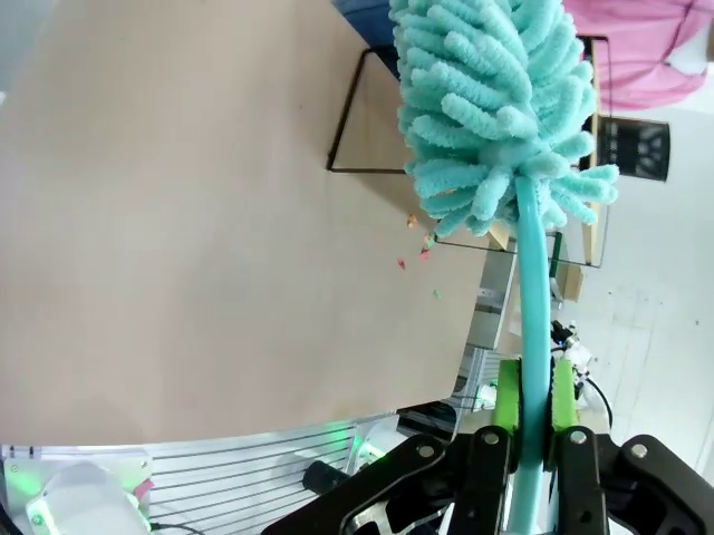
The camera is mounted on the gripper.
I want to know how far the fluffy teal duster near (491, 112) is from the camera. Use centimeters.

around 13.3 cm

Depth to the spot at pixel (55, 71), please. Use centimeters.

around 23.3 cm

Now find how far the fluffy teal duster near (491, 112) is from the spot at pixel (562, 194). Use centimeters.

around 4.5 cm

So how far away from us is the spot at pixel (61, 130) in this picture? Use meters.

around 0.260 m

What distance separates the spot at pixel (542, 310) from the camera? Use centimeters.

around 12.2 cm

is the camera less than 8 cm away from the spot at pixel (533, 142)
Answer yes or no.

no

